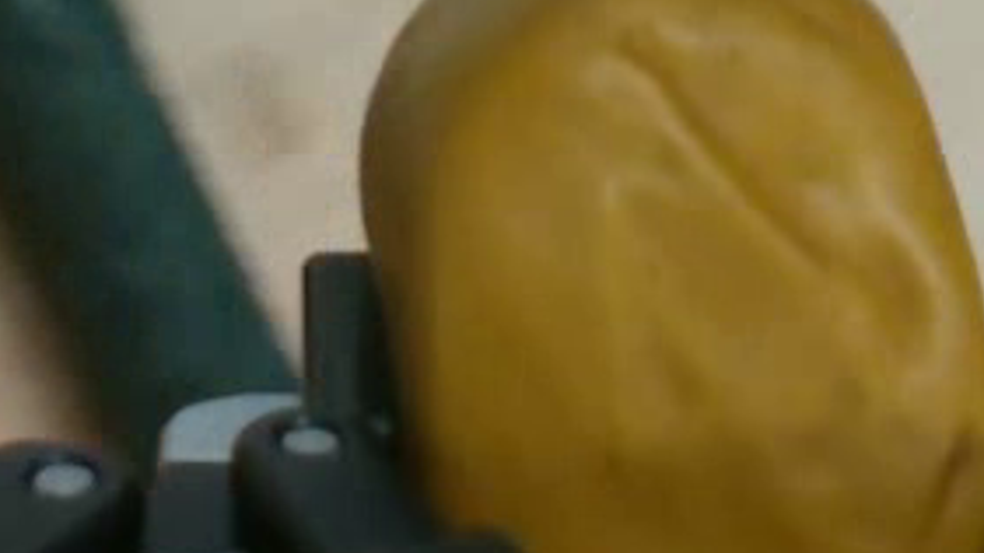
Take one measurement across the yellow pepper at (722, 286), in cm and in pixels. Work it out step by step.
Actual span ≈ 4.0 cm
Opposite edges: (397, 348), (968, 241)
Span in pixels = √((968 - 397)² + (348 - 241)²) = 581 px
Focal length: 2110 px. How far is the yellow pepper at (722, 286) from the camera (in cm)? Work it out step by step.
Distance from the camera = focal length · actual span / span in pixels = 2110 · 4.0 / 581 = 14.5 cm
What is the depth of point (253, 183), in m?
0.398
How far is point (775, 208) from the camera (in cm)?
14.3
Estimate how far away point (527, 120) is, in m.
0.148
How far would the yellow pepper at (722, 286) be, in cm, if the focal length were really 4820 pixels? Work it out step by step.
Distance from the camera = focal length · actual span / span in pixels = 4820 · 4.0 / 581 = 33.2 cm
